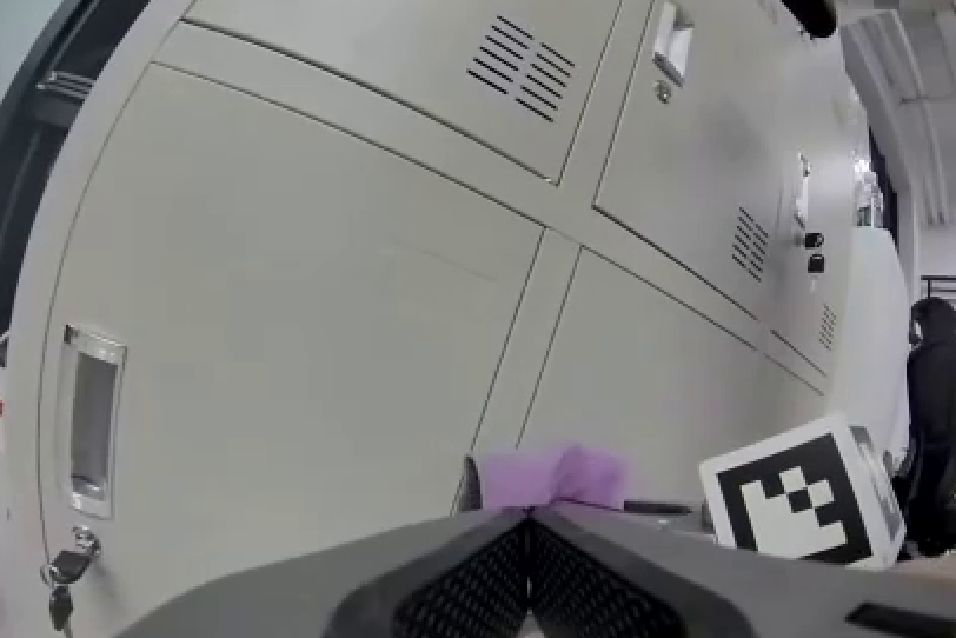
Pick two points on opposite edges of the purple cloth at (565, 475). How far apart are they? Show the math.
Actual size ≈ 10.0 cm
Edges: (476, 474), (627, 477)
Size in pixels = √((627 - 476)² + (477 - 474)²) = 151 px
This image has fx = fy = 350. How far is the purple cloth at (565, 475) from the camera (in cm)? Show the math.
Distance from the camera = focal length · actual size / size in pixels = 350 · 10.0 / 151 = 23.2 cm
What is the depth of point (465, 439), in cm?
21.4
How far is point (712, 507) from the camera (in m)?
0.13
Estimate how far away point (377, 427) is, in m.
0.19
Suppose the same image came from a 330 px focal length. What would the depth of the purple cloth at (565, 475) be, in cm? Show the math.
Distance from the camera = focal length · actual size / size in pixels = 330 · 10.0 / 151 = 21.9 cm
